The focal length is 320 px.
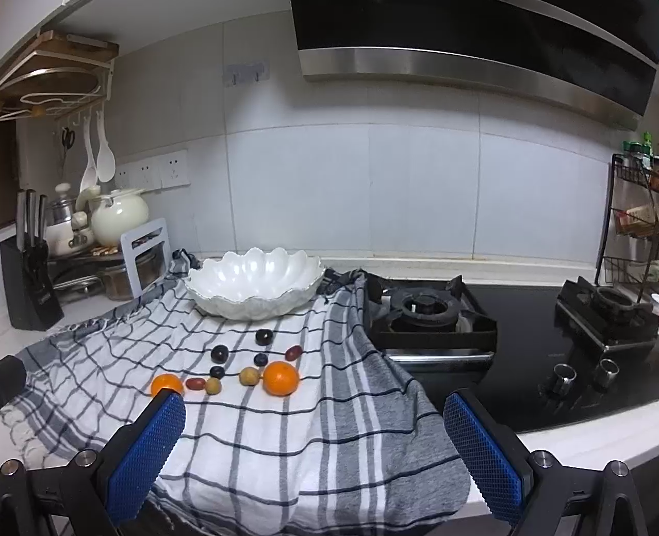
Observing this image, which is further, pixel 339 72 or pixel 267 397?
pixel 339 72

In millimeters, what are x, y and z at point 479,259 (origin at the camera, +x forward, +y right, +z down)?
(739, 377, -26)

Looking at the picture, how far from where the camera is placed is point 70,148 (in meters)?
0.607

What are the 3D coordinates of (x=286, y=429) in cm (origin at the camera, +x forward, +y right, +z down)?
(32.4, -4.7, 18.2)

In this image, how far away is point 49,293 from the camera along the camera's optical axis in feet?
1.758

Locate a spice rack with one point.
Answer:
[654, 230]

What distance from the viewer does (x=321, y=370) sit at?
1.406 ft

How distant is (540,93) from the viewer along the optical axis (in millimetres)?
495

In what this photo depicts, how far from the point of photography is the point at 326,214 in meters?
0.738

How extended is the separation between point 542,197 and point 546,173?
6.5cm

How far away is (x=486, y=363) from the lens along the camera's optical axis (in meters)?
0.421

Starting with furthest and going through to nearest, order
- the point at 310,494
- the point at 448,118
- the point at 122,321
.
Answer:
the point at 448,118, the point at 122,321, the point at 310,494

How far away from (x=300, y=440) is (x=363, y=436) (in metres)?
0.068

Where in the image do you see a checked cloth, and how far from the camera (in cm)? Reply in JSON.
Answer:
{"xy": [259, 436], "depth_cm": 31.1}

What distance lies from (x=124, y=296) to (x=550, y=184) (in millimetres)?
1105

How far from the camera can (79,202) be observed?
587 millimetres

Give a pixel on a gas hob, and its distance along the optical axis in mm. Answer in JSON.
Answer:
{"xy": [434, 318], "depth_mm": 468}

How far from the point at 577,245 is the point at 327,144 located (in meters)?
0.729

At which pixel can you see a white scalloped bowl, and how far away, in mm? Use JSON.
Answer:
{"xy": [254, 281], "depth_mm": 712}

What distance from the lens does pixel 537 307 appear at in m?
0.578

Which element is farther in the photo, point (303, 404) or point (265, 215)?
point (265, 215)
